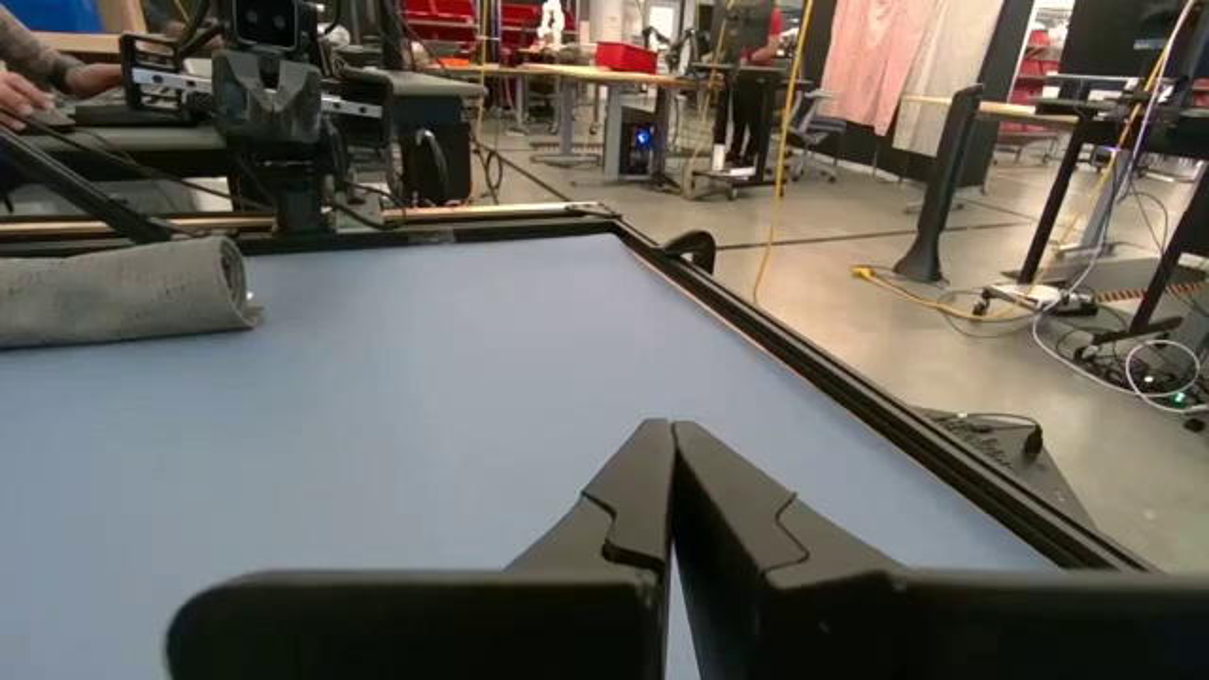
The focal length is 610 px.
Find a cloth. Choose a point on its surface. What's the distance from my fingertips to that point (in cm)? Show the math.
Where the fingertips would meet: pixel (666, 446), depth ≈ 10.9 cm
Cloth: pixel (165, 289), depth ≈ 46.4 cm
Forward = object depth - fingertip depth = 46.4 - 10.9 = 35.5 cm
Right of the fingertips ≈ -34.9 cm
Down from the fingertips ≈ -5.9 cm
Distance = √(forward² + right² + down²) = √(35.5² + (-34.9)² + (-5.9)²) = 50.1 cm
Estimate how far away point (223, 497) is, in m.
0.316
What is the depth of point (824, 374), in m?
0.465
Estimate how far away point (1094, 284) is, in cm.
268.9
